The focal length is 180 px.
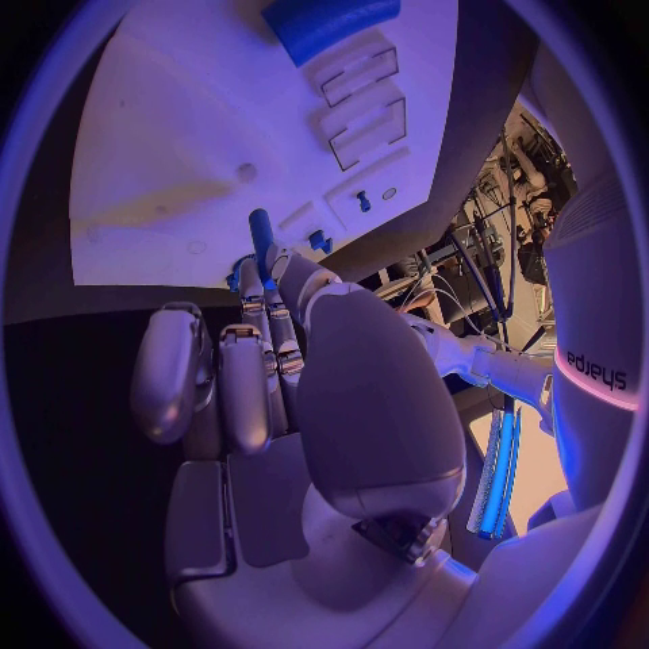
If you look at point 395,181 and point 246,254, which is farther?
point 246,254

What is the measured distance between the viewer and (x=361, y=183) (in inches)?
7.42

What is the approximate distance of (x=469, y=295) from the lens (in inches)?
46.79

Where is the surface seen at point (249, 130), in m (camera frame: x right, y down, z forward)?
(-0.050, -0.112, 0.097)

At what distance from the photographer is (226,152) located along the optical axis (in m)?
0.104

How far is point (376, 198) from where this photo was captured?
0.740 feet

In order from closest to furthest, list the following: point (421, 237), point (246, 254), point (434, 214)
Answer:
point (246, 254) < point (434, 214) < point (421, 237)

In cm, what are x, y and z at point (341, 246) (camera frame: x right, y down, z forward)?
(4.6, -12.5, 35.5)

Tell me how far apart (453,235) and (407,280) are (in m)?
1.042

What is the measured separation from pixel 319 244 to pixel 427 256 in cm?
128.8

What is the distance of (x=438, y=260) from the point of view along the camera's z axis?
1217mm

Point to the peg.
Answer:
(260,233)

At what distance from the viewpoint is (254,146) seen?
0.111 m

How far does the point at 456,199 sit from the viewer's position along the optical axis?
309 millimetres

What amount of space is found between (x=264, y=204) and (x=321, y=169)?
0.219ft

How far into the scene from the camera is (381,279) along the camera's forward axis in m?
1.547

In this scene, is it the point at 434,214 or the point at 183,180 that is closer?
the point at 183,180

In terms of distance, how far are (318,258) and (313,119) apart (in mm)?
257
